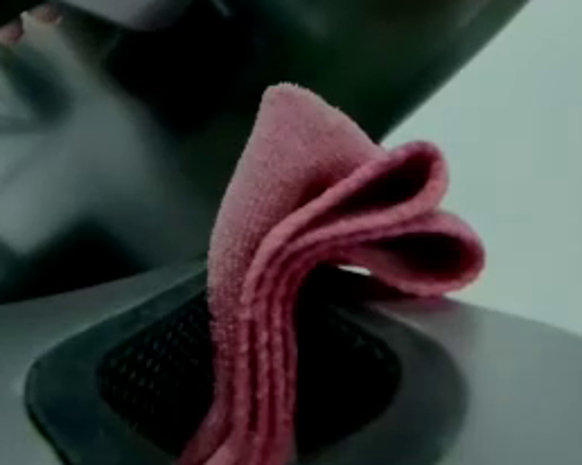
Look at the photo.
### Tell me which of pixel (522, 213) and the cloth @ (298, 253) is more distant from the lens.
pixel (522, 213)

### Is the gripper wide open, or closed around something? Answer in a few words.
Closed around something

### Estimate the camera's range to pixel (544, 66). (Unit: cm)
19.7 cm

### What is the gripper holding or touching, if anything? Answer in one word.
Cloth

### How far does the camera sit from pixel (506, 251) (cm)?
20.1 cm

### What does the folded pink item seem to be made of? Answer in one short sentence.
It seems to be made of a soft, fuzzy fabric such as terry or microfiber.

### What depth would a depth sensor at the camera report for pixel (510, 129) (cm)?
20.5 cm

